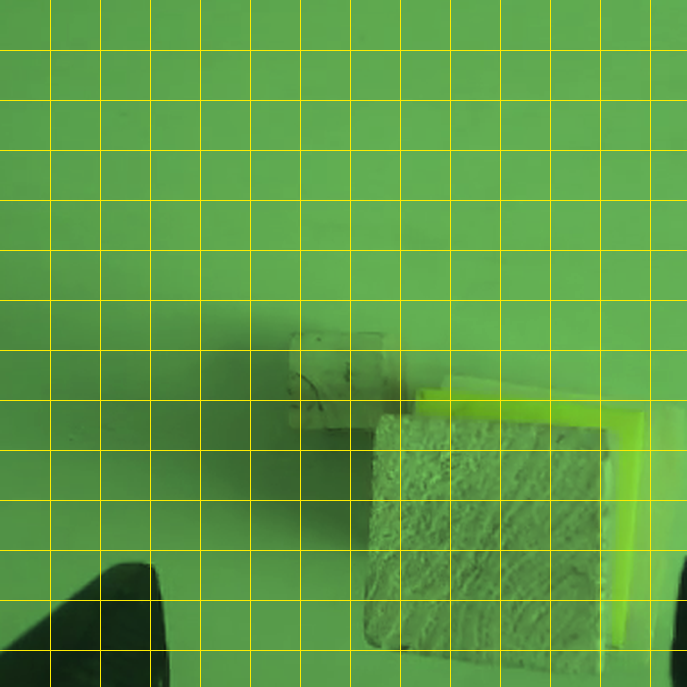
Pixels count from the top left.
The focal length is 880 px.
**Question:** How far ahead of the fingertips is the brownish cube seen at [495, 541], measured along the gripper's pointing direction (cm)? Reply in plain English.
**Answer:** The brownish cube seen at [495, 541]: 5.4 centimetres.

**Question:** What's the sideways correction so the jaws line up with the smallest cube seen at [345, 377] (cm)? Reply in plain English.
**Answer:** From here, 2.4 centimetres to the left.

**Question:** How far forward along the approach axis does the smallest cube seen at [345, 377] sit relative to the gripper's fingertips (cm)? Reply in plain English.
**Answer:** I'd say 22.8 centimetres.

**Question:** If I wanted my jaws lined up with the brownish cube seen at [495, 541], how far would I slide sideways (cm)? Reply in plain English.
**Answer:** Roughly 1.7 centimetres to the right for the brownish cube seen at [495, 541].

